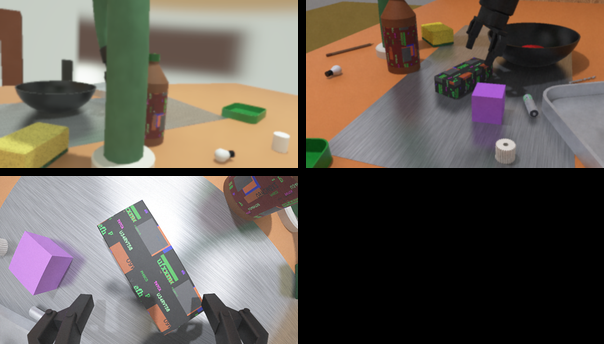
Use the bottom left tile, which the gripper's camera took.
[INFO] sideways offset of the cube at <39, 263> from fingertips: left by 10 centimetres
